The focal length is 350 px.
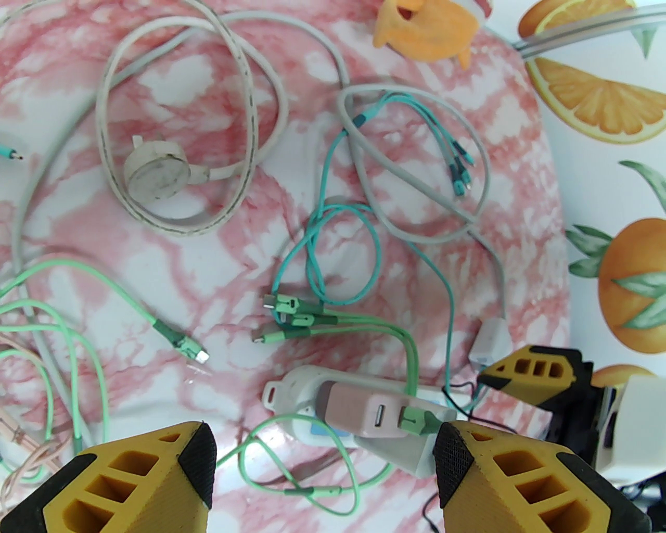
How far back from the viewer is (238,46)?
0.188 metres

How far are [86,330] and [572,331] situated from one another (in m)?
0.799

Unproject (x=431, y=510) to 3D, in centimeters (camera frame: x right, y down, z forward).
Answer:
(12.5, 28.0, 31.6)

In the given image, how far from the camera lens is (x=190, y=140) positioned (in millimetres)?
194

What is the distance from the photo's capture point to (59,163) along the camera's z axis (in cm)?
15.0

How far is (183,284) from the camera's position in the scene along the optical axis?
19.3 centimetres

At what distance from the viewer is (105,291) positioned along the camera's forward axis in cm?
16.8

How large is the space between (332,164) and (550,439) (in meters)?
0.259

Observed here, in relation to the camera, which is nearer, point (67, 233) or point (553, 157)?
point (67, 233)

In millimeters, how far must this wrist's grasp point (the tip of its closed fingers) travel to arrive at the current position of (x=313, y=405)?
113

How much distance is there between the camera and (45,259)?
0.482 ft

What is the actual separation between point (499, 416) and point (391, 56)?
44.1 centimetres

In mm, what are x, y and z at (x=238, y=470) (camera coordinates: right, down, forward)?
(-58, 138, 205)

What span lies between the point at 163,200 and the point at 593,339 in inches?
30.36

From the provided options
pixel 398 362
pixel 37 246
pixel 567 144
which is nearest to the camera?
pixel 37 246

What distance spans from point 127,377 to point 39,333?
0.060m

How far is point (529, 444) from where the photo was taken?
6.7cm

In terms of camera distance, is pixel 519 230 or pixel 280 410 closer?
pixel 280 410

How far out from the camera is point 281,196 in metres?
0.228

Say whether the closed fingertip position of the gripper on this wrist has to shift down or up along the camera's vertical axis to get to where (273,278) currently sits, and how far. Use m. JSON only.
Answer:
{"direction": "up", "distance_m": 0.039}

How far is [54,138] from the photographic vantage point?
0.146 metres

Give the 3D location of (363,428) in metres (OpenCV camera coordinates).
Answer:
(0.021, 0.082, 0.167)

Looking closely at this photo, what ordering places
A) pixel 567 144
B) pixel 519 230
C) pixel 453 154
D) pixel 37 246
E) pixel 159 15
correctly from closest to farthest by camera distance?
pixel 37 246 → pixel 159 15 → pixel 453 154 → pixel 519 230 → pixel 567 144

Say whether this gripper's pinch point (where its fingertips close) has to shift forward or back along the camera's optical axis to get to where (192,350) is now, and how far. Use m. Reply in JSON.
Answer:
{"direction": "forward", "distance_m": 0.096}

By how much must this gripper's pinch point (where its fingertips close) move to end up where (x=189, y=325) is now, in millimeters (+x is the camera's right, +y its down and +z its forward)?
(-74, -12, 102)

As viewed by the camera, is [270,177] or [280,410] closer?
[280,410]

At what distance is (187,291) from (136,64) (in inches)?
5.98
